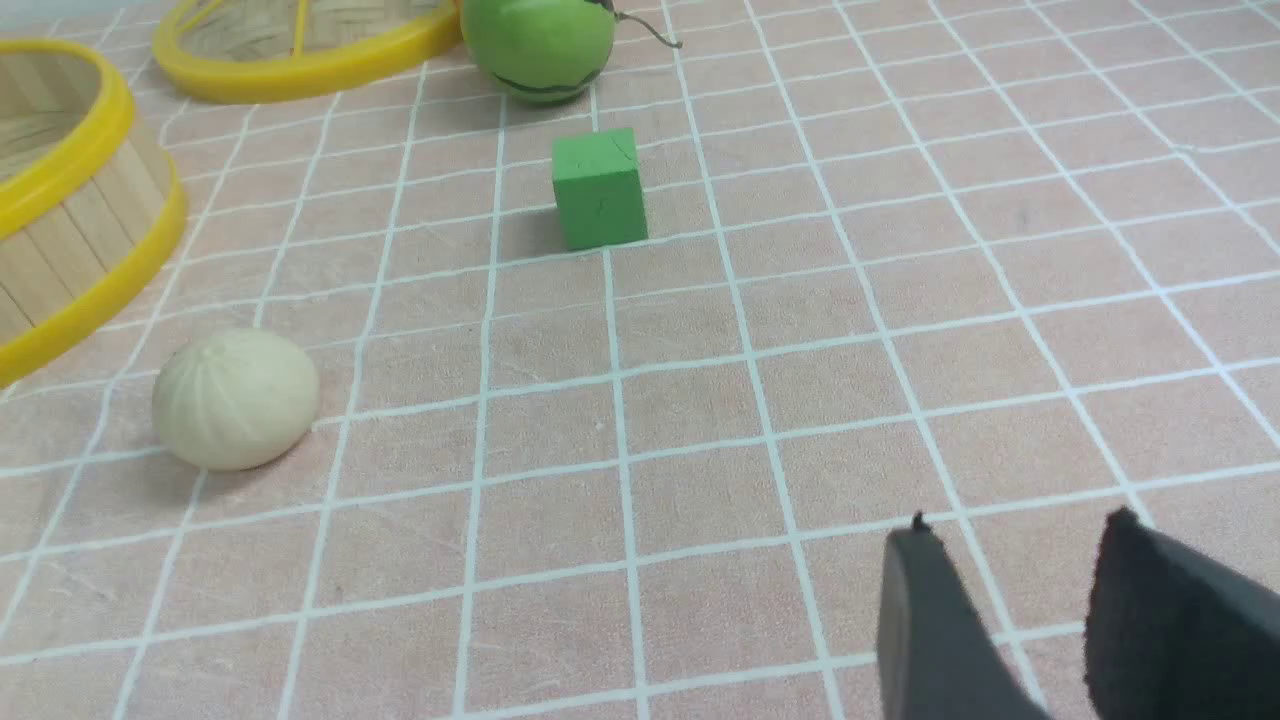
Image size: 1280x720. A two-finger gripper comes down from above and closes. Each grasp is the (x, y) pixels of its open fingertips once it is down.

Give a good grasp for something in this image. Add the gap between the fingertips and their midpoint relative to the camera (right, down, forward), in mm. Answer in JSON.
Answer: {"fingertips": [[538, 217], [668, 196]], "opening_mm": 56, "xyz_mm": [-24, -73, 388]}

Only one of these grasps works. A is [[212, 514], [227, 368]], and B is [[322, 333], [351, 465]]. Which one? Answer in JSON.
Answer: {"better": "A", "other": "slips"}

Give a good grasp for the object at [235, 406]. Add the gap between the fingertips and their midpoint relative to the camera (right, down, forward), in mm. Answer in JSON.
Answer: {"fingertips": [[139, 461], [358, 390]], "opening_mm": 75, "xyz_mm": [-140, 17, 314]}

